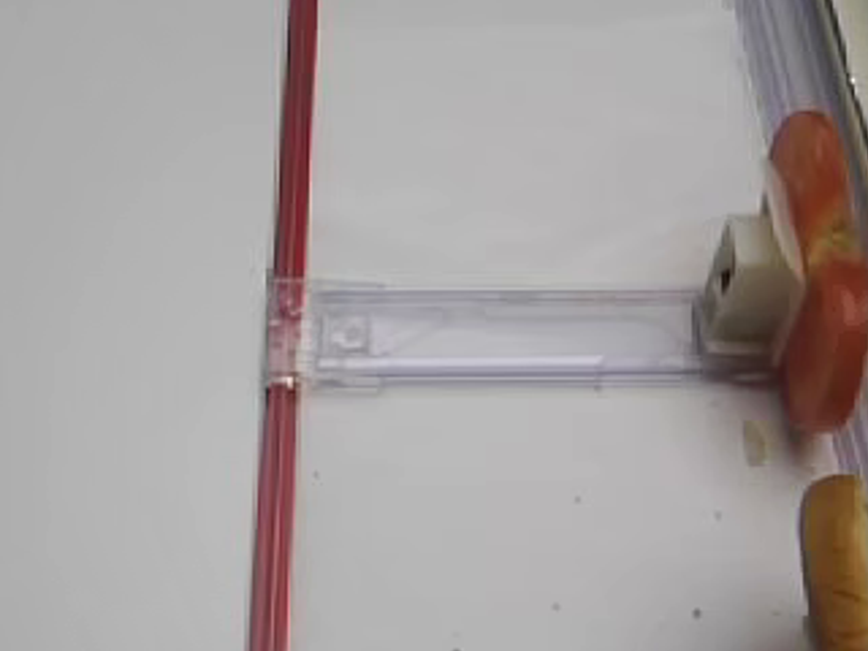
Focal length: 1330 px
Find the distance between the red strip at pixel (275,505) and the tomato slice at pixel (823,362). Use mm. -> 154 millimetres.
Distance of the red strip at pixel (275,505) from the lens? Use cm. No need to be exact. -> 38 centimetres.
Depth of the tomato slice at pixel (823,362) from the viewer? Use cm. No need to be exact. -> 35 centimetres.
